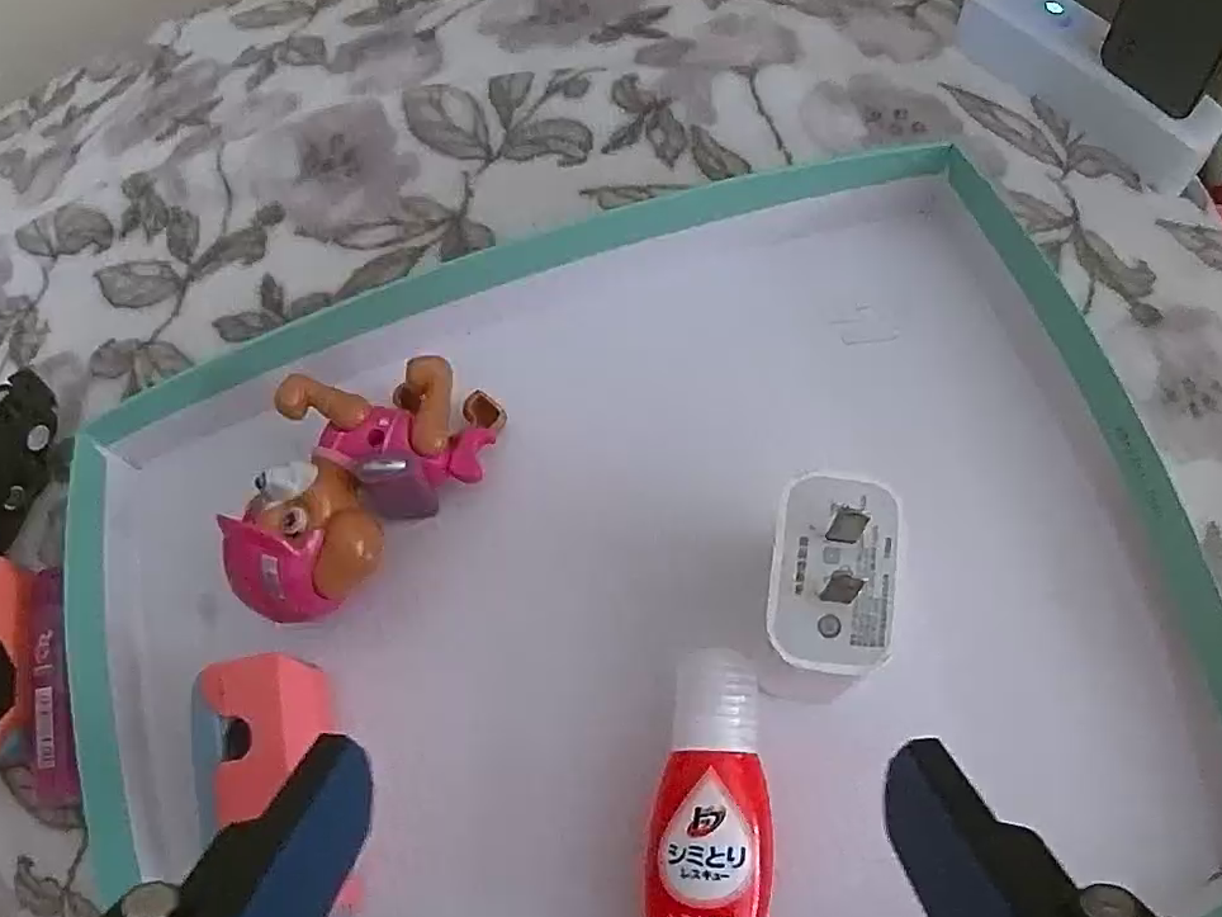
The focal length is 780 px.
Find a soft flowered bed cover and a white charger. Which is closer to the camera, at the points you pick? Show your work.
Soft flowered bed cover: pixel (392, 109), depth ≈ 25.7 cm
White charger: pixel (836, 556), depth ≈ 15.0 cm
Depths: 15.0 < 25.7
Closer to the camera: white charger
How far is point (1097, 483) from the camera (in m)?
0.19
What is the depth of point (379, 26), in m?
0.30
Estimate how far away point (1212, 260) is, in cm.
21.4
